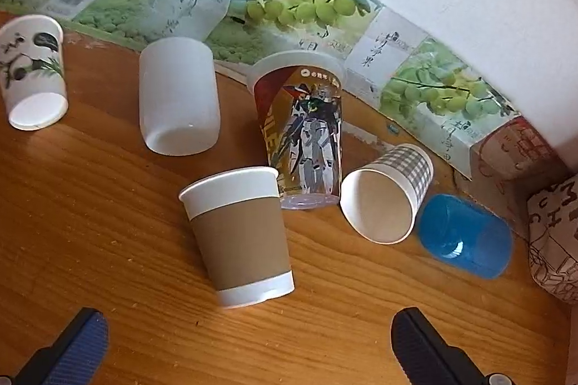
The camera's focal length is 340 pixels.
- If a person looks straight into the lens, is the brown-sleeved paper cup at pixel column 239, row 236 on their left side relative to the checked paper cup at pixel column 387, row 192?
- no
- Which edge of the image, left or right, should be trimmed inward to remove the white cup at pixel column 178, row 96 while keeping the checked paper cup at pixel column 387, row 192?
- left
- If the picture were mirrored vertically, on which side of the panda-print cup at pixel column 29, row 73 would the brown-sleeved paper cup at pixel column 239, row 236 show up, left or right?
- right
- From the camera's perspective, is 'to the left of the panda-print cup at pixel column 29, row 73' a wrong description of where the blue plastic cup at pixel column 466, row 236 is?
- yes
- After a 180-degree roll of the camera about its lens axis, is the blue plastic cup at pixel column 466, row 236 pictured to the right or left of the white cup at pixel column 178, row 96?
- left
